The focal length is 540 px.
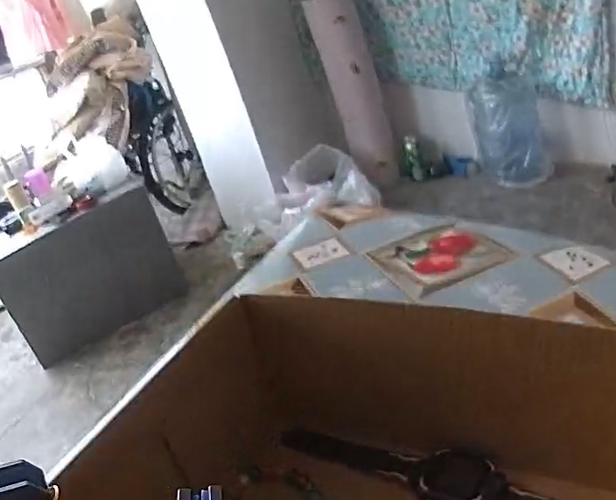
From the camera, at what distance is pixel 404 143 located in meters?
2.114

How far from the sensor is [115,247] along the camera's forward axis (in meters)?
1.536

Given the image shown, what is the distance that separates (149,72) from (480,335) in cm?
203.2

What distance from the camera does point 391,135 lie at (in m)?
2.128

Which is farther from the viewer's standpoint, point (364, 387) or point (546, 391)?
point (364, 387)

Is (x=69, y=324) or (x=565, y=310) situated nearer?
(x=565, y=310)

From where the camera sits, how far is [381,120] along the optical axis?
2055mm

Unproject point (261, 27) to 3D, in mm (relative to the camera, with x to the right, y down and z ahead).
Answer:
(-140, -843, 1897)

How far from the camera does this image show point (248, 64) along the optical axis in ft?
5.994

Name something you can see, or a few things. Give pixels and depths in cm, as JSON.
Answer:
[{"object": "black watch", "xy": [456, 479], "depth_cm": 28.3}]

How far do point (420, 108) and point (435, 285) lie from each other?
1753mm

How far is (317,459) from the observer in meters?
0.341

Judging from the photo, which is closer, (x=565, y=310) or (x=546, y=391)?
(x=546, y=391)

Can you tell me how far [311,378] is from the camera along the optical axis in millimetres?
348

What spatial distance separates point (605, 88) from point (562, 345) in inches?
74.66

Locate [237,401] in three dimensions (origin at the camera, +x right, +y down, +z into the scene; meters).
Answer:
(-0.046, 0.099, 0.341)

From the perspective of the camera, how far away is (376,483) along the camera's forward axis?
311 mm

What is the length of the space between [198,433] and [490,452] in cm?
18.0
